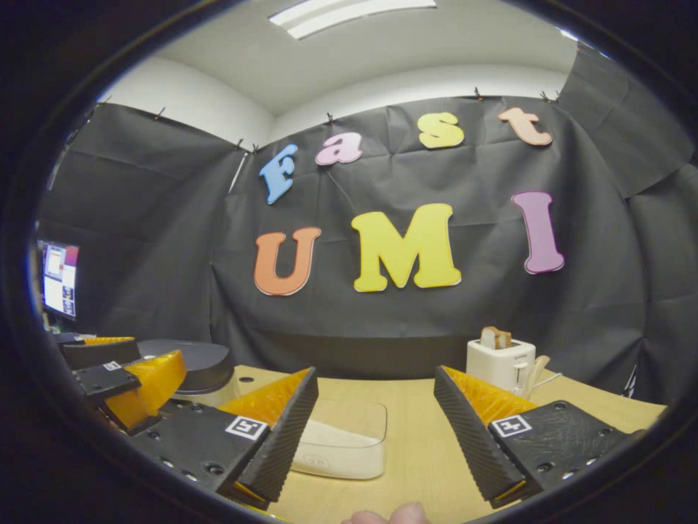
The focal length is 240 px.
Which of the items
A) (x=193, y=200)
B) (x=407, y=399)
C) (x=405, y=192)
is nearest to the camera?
(x=407, y=399)

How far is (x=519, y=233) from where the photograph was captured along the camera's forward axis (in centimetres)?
62.9

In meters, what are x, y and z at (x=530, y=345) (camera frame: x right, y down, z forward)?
(0.452, 0.227, 0.437)

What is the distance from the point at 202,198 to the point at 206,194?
0.123 feet

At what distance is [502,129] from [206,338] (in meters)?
1.813

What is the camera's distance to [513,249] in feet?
2.067

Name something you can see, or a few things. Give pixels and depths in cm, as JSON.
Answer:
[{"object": "wooden spoon", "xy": [534, 374], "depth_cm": 27.6}, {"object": "white toaster", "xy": [499, 366], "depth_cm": 42.2}]

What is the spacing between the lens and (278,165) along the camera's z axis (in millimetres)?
1228

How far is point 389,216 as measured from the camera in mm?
847

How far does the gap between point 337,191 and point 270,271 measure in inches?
19.05

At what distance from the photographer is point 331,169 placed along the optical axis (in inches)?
41.08

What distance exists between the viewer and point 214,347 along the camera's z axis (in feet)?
1.285

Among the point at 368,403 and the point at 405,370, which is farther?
the point at 405,370

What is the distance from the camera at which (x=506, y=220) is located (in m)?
0.659

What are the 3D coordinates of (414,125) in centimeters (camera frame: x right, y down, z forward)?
(27.9, -72.2, 91.0)

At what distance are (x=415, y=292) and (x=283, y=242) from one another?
62.4 centimetres

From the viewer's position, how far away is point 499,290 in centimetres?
63.4

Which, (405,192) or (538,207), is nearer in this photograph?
(538,207)
